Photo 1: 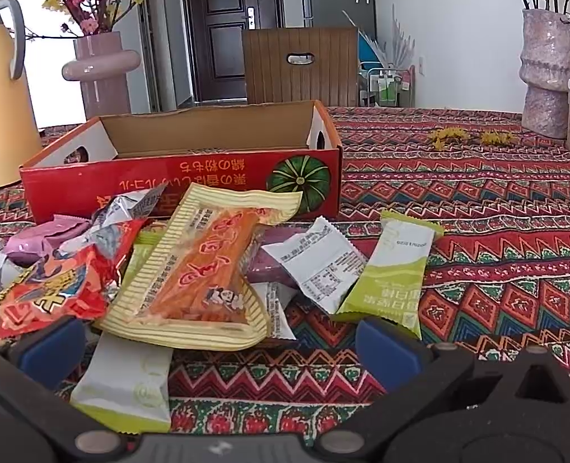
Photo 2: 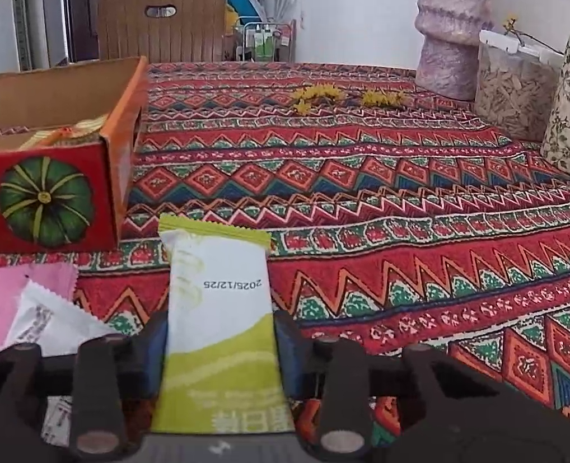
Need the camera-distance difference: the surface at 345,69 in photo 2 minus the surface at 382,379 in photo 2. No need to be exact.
How much farther the surface at 345,69 in photo 2 is than the surface at 382,379 in photo 2 from the camera: 60 centimeters.
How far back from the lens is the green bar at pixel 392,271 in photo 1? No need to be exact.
From the lens, the green bar at pixel 392,271 in photo 1 is about 28 centimeters away.
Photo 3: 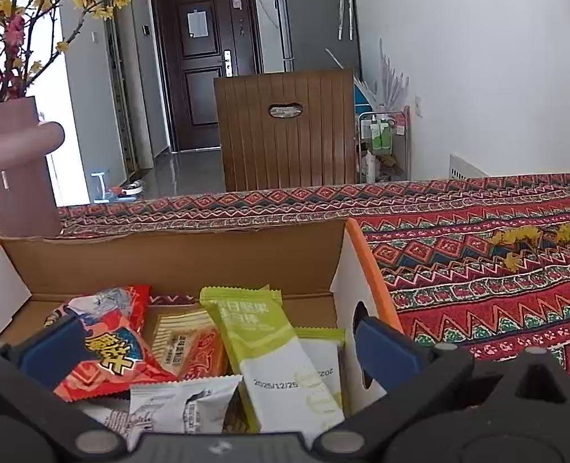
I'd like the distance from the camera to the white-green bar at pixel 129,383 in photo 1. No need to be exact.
The camera's distance to the white-green bar at pixel 129,383 in photo 1 comes out to 20 centimeters.
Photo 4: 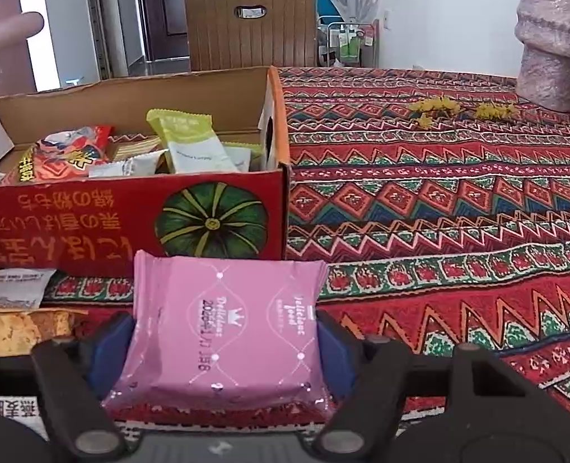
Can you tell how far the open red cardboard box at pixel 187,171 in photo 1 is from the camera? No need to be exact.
The camera sees the open red cardboard box at pixel 187,171 in photo 1 at a depth of 37 centimeters.
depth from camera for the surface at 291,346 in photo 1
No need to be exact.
The photo places the surface at 291,346 in photo 1 at a depth of 24 centimeters.
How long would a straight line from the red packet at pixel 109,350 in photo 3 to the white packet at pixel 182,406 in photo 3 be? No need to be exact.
The white packet at pixel 182,406 in photo 3 lies at a distance from the red packet at pixel 109,350 in photo 3 of about 9 centimeters.
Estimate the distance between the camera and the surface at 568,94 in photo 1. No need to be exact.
The distance between the lens and the surface at 568,94 in photo 1 is 63 centimeters.
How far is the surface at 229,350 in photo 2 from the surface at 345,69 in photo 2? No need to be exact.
The 3D distance between the surface at 229,350 in photo 2 and the surface at 345,69 in photo 2 comes to 68 centimeters.
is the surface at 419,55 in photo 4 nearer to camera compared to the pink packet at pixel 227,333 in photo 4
no
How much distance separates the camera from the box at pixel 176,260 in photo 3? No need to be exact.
The distance between the lens and the box at pixel 176,260 in photo 3 is 34 centimeters.
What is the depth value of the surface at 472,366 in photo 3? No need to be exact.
The distance between the lens and the surface at 472,366 in photo 3 is 8 centimeters.
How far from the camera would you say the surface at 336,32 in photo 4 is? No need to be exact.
The camera's distance to the surface at 336,32 in photo 4 comes out to 182 centimeters.
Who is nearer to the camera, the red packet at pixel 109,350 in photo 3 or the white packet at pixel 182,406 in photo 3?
Between the red packet at pixel 109,350 in photo 3 and the white packet at pixel 182,406 in photo 3, the one closer to the camera is the white packet.
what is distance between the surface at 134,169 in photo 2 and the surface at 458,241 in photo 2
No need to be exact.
The distance separating the surface at 134,169 in photo 2 and the surface at 458,241 in photo 2 is roughly 25 centimeters.
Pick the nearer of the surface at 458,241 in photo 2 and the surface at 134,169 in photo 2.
Measured from the camera, the closer of the surface at 458,241 in photo 2 and the surface at 134,169 in photo 2 is the surface at 458,241 in photo 2.
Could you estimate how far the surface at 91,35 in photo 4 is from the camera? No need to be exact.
The distance from the camera to the surface at 91,35 in photo 4 is 294 centimeters.
